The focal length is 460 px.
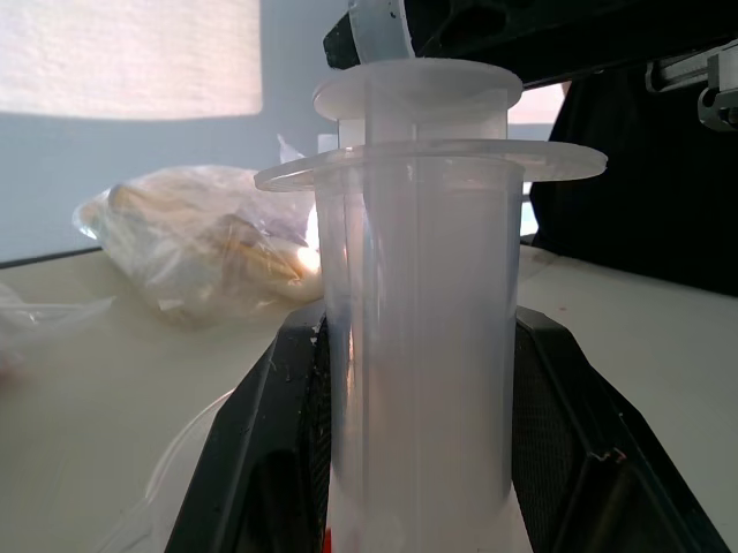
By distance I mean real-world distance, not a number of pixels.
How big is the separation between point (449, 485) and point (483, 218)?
0.149 ft

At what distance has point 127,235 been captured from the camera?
0.443 metres

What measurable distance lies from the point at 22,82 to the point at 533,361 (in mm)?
644

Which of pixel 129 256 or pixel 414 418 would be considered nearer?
pixel 414 418

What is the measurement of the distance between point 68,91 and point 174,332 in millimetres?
384

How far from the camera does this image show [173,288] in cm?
36.8

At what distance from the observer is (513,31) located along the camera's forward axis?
0.222 ft

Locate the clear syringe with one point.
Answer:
(422, 335)

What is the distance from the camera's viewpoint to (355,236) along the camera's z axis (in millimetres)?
73

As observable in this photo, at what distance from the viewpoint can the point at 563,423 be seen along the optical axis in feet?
0.202

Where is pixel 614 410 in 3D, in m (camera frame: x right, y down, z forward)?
(0.034, 0.018, 0.062)

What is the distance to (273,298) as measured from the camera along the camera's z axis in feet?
1.356

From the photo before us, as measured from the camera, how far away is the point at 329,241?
7.8 cm

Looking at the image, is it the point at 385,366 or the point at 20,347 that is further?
the point at 20,347

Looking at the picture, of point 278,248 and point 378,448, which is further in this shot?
point 278,248

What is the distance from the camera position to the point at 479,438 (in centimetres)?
7.7

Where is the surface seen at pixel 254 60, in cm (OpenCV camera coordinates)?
(-17.4, -33.7, 70.1)
